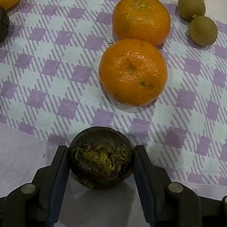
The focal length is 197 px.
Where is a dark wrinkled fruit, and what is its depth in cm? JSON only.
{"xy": [100, 157], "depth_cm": 10.4}
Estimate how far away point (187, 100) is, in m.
0.129
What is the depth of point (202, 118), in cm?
12.5
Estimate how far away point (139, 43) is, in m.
0.109
